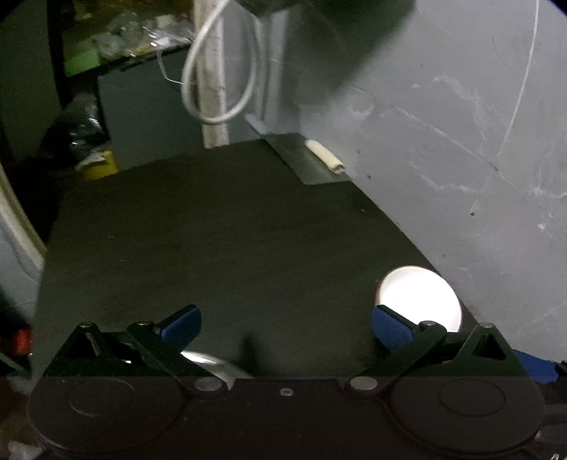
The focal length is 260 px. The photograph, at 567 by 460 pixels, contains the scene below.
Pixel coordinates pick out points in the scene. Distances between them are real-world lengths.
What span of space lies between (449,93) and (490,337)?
23.9 cm

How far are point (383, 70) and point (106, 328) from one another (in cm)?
43.0

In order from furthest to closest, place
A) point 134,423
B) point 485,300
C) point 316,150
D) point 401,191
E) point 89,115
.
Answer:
point 89,115 > point 316,150 > point 401,191 > point 485,300 > point 134,423

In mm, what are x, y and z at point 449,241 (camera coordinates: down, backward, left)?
(0, -263, -188)

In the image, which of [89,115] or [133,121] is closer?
[133,121]

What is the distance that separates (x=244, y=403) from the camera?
5.0 cm

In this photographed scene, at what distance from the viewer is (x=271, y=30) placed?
45.3cm

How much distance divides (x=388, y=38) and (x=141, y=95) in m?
0.93

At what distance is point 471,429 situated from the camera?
33 millimetres

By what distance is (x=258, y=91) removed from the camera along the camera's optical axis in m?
0.60

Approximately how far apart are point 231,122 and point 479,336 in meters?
0.74

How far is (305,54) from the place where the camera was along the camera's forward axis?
1.283 ft

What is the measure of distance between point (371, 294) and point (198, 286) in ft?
0.59

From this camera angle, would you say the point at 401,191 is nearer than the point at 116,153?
Yes

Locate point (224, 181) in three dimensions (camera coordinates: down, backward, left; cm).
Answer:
(-9.0, -38.4, 9.2)

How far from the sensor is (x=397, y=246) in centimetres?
30.9

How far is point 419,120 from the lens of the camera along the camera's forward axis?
9.77 inches

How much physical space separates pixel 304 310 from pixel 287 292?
25 millimetres

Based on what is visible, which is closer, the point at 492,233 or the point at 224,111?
the point at 492,233

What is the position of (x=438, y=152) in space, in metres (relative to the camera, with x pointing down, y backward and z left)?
(-0.097, -0.241, -0.166)

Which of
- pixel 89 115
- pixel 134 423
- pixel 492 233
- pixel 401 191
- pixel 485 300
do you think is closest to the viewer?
pixel 134 423

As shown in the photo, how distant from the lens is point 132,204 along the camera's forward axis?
0.34 m

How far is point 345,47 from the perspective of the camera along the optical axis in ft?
0.98
